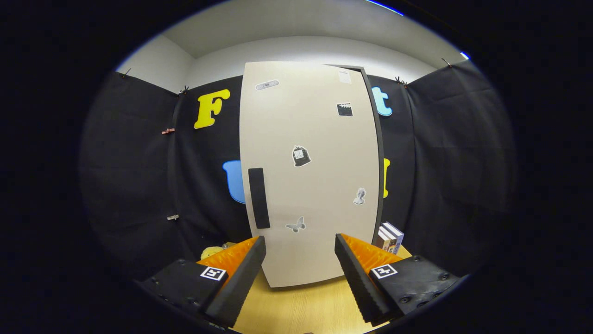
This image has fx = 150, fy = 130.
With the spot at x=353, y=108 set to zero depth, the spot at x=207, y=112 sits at 42 centimeters.
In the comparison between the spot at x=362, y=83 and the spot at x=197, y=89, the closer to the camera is the spot at x=362, y=83.
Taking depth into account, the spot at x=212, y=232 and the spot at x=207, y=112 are 91 centimeters apart.
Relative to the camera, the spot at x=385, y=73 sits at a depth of 83 centimeters.
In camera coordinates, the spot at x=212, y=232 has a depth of 83 centimeters.
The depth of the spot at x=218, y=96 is 76 centimeters.
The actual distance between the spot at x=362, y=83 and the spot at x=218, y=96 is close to 87 centimeters.
